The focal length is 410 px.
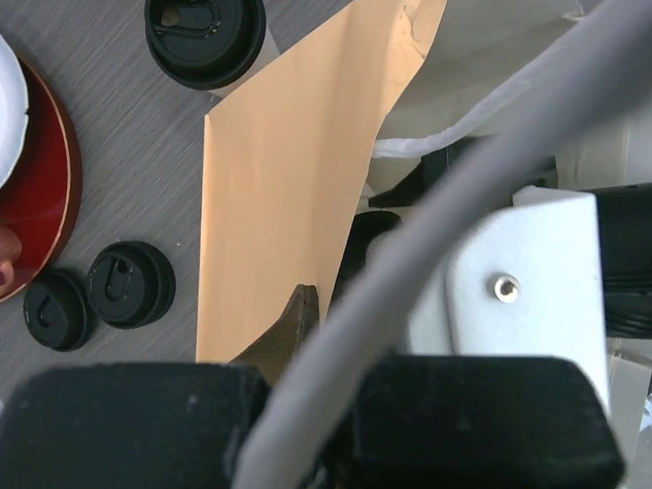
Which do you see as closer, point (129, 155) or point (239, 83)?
point (239, 83)

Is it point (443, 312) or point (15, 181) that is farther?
point (15, 181)

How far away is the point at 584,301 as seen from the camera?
0.081 m

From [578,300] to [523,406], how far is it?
60 millimetres

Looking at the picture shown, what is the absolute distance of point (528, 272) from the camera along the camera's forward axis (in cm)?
8.1

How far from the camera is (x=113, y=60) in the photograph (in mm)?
416

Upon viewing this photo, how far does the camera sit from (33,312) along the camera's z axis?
42.1cm

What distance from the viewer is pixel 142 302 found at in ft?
1.274

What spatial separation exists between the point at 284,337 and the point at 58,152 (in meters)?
0.443

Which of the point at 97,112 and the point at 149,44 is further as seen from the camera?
the point at 97,112

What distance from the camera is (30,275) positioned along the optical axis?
0.429m

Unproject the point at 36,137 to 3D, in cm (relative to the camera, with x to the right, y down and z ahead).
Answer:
(-30.7, -11.4, 42.6)

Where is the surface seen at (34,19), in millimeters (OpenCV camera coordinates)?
(-310, -240, 428)

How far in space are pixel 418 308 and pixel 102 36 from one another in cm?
47.5

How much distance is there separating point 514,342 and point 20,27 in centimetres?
56.6

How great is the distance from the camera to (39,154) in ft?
1.406

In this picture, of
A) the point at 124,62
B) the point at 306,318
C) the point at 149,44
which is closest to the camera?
the point at 306,318

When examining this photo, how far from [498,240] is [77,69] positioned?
0.489 meters

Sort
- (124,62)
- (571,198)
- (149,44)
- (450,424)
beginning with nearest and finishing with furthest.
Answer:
(450,424) → (571,198) → (149,44) → (124,62)

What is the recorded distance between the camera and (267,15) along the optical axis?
0.386 m

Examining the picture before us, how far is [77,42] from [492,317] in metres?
0.504

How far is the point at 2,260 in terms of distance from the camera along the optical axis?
0.418 metres

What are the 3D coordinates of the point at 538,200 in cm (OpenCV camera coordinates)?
(4.4, -0.9, 8.3)
